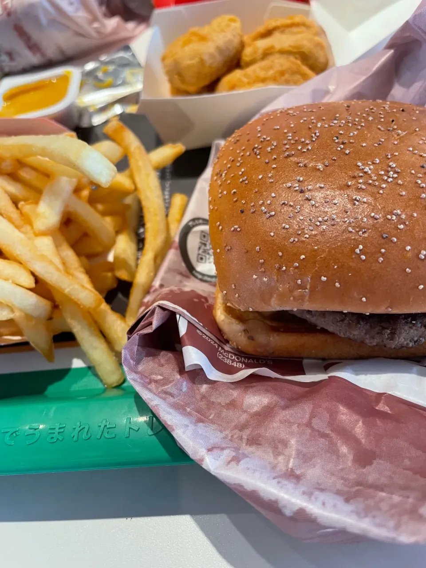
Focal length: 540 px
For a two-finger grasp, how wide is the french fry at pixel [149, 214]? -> about 0.8 centimetres
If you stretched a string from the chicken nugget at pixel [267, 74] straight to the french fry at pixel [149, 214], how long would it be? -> about 9.5 centimetres
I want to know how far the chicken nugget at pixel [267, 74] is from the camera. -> about 25.6 centimetres
